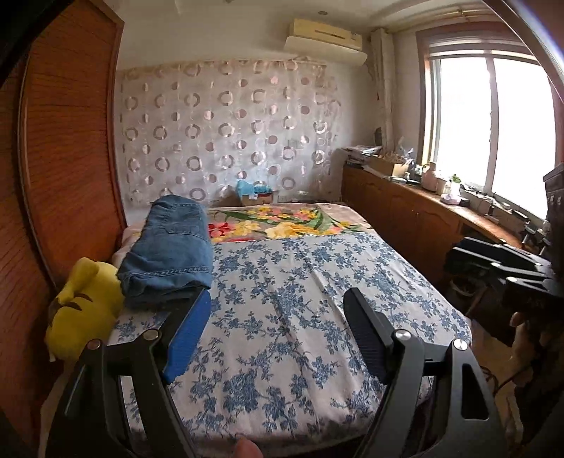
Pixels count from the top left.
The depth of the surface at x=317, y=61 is 1.573 m.
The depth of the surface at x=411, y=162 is 1.577 m.
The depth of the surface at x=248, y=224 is 1.183 m.
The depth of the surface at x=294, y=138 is 1.894 m.
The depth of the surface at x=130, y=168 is 1.662 m.
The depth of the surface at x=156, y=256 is 0.325 m.
